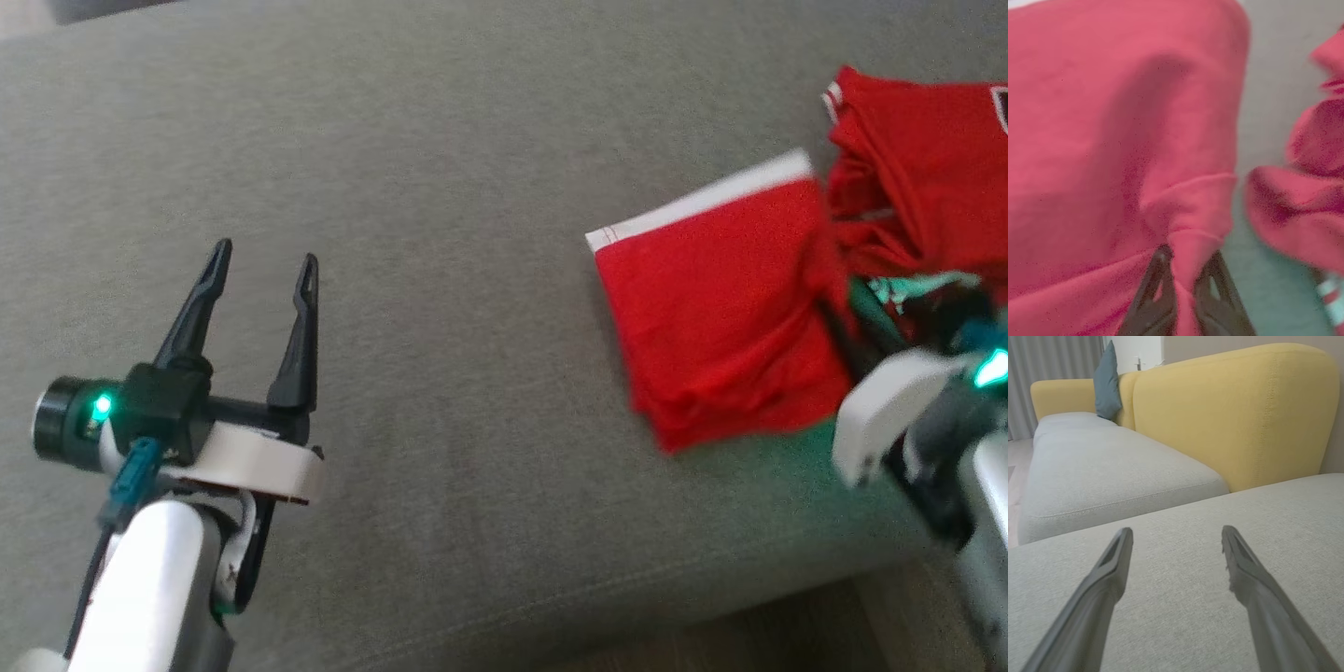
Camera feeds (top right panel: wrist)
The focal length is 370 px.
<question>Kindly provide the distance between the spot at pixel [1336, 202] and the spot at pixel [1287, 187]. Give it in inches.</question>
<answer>around 0.8in</answer>
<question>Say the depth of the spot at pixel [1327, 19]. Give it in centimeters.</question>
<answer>around 28.0cm</answer>
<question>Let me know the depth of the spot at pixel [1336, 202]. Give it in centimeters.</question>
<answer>around 14.0cm</answer>
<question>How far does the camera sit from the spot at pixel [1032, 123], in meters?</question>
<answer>around 0.098m</answer>
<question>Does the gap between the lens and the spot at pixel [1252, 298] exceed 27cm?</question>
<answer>no</answer>
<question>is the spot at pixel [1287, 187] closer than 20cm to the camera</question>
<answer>yes</answer>
